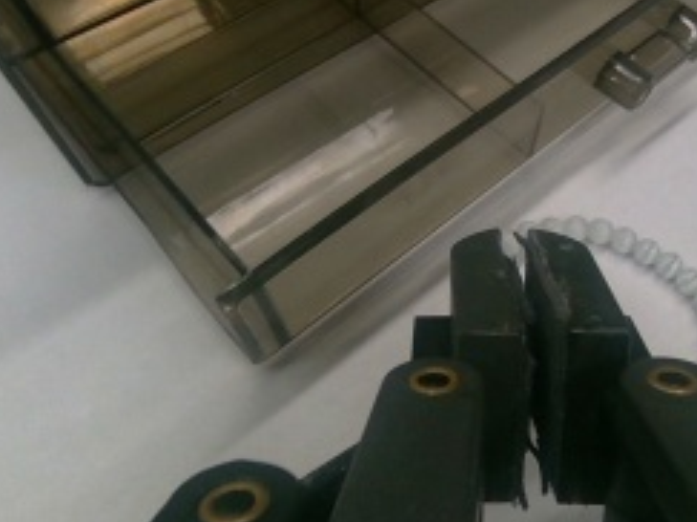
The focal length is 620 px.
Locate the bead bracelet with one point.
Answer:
(689, 299)

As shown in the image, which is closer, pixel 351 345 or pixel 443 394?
pixel 443 394

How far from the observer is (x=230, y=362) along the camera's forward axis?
0.438ft

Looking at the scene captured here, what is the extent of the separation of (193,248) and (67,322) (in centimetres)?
3.1

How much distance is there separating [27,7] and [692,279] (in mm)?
142

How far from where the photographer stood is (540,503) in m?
0.110

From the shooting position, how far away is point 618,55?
0.135m

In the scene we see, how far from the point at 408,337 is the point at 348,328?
1.3cm

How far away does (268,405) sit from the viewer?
5.03 inches

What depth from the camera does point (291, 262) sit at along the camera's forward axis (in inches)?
4.16

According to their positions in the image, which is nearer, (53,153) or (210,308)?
(210,308)

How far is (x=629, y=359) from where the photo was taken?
0.074 m

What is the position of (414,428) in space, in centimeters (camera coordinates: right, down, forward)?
(0.7, 1.8, 6.5)

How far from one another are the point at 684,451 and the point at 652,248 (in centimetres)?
8.9

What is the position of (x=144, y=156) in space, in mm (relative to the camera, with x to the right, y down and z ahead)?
(-36, -19, 122)

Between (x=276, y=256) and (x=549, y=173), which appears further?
(x=549, y=173)

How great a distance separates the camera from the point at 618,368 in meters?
0.074

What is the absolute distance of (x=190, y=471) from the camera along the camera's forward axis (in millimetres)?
123
